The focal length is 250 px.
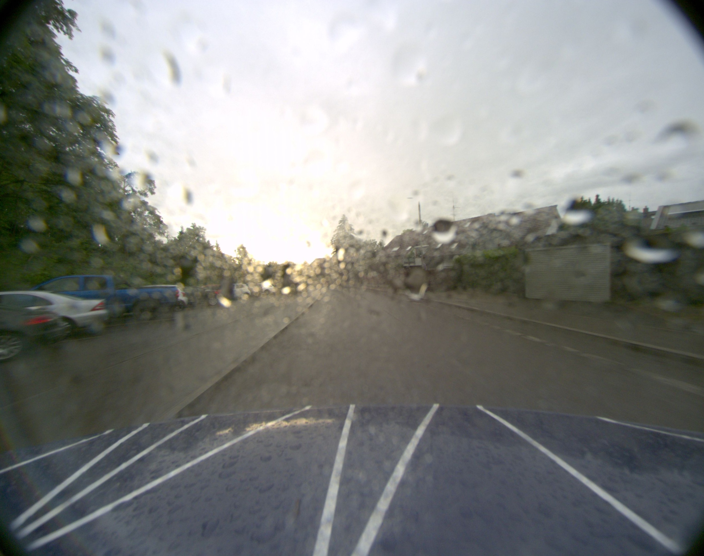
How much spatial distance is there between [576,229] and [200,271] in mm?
38775

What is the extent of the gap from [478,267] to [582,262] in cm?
804

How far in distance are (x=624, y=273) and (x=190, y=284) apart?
32.9 meters

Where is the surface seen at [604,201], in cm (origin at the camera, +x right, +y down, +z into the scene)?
(1592, -500, 1566)

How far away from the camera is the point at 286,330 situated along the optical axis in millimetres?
8150

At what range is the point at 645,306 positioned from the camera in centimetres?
817

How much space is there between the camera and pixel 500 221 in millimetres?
26711

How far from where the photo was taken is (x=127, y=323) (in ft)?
35.0

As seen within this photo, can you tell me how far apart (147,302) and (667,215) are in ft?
117

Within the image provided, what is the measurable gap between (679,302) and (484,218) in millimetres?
24605

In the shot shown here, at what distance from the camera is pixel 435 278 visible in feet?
70.4

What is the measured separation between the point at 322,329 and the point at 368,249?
238 feet

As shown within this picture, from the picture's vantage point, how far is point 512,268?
14.5 m

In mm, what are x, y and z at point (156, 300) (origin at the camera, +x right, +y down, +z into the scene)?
(-8426, 857, 10589)

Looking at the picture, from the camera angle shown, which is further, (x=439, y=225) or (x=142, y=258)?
(x=439, y=225)

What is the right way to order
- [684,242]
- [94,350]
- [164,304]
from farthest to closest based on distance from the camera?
[164,304] → [684,242] → [94,350]

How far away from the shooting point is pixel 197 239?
36.3 m

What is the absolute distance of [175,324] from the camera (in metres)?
10.1

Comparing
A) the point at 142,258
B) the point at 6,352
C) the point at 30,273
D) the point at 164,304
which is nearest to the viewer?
the point at 6,352

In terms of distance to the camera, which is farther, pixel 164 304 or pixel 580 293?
pixel 164 304

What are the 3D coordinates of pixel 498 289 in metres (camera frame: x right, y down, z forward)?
(9.46, 0.56, 16.13)

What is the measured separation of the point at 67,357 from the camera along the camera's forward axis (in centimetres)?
569

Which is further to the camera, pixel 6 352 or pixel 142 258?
pixel 142 258
